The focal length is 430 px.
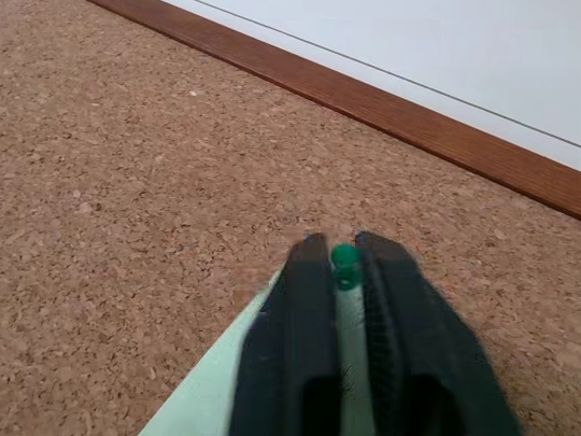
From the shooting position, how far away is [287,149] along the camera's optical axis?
13.9 centimetres

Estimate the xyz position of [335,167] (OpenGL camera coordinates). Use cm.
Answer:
(1.4, 1.6, -13.5)

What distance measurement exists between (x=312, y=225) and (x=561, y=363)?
70mm

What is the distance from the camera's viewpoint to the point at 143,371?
9.8 centimetres

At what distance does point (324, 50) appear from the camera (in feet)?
0.62

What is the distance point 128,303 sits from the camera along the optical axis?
107 millimetres

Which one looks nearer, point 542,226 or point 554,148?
point 542,226

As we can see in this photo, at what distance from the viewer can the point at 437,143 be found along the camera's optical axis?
139 mm

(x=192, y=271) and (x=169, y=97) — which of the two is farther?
(x=169, y=97)

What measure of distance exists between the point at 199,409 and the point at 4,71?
0.502 feet

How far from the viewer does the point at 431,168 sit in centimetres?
13.5

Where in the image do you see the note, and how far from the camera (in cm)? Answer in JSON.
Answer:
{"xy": [200, 408], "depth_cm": 9.2}

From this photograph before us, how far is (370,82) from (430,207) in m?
0.07

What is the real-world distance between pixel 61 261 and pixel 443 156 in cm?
11.9

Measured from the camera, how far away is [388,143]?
0.14m

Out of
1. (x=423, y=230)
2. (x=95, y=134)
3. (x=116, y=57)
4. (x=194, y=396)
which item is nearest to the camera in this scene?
(x=194, y=396)

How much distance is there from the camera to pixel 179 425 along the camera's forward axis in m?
0.09

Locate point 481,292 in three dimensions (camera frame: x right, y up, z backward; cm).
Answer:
(5.0, -1.9, -10.9)

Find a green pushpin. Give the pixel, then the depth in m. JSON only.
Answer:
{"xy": [345, 263], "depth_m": 0.097}
